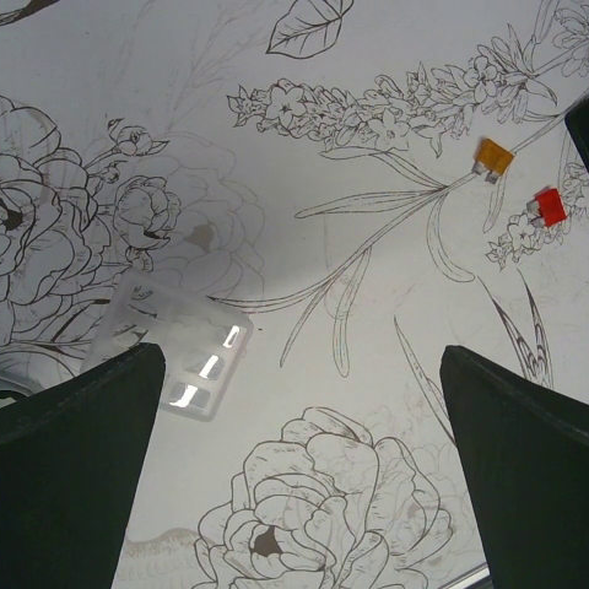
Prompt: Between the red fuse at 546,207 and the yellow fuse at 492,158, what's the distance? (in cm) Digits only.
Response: 4.4

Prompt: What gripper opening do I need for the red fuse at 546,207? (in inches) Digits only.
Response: 0.7

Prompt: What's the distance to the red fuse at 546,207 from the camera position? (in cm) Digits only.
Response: 26.6

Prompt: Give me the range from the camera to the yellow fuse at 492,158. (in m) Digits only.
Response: 0.255

